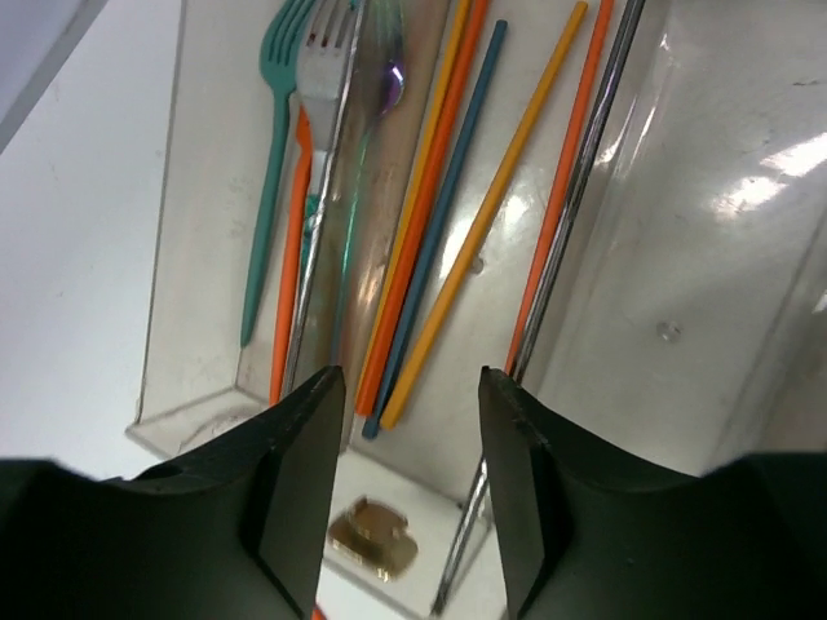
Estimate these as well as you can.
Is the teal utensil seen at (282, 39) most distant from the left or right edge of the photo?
right

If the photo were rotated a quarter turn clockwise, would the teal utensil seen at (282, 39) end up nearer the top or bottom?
top

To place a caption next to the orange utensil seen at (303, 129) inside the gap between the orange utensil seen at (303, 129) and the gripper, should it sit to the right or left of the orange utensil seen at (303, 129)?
right

